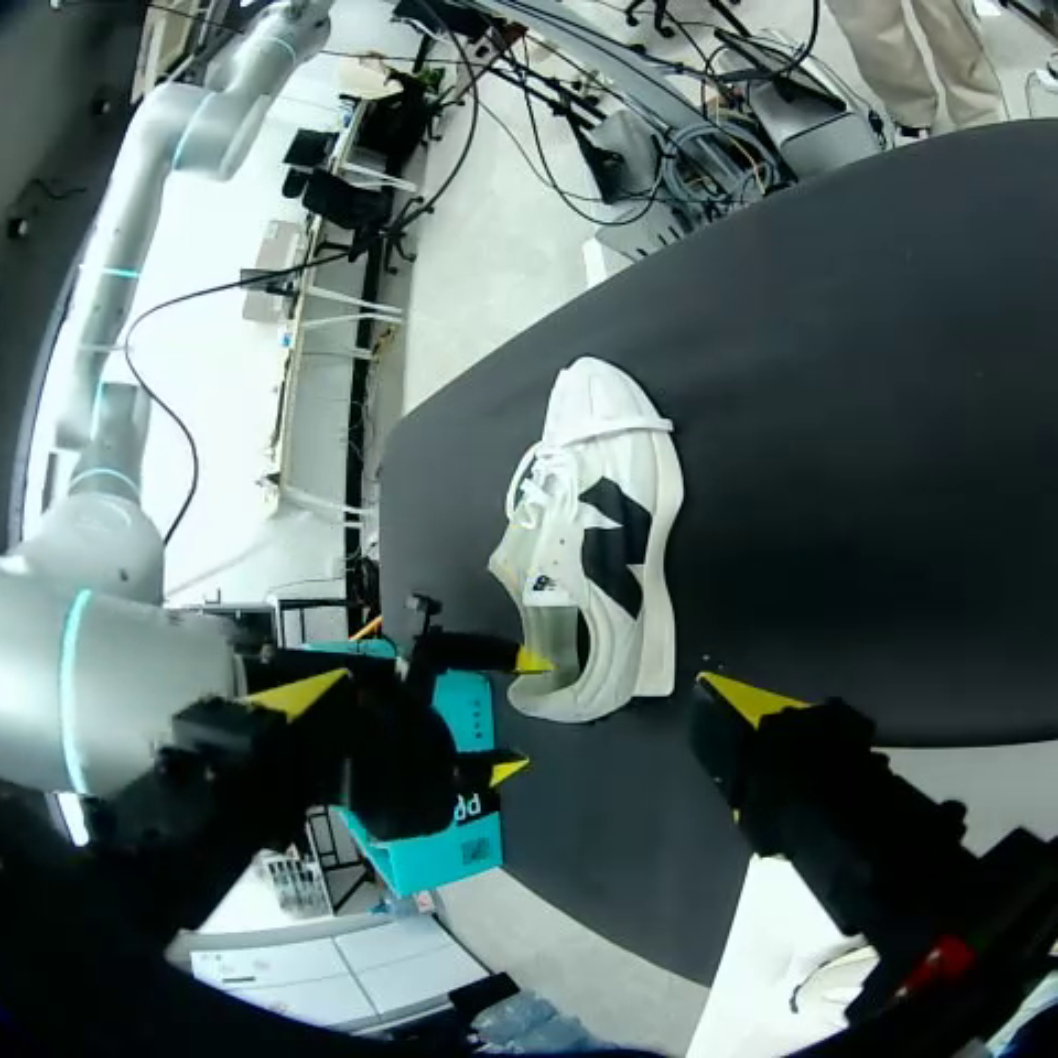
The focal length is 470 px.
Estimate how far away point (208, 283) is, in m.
2.743
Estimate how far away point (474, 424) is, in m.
0.599
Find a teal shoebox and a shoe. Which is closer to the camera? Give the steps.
Teal shoebox: pixel (466, 849), depth ≈ 48.0 cm
Shoe: pixel (598, 486), depth ≈ 33.1 cm
Compare the depths: 33.1 < 48.0
Closer to the camera: shoe
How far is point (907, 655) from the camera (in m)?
0.195
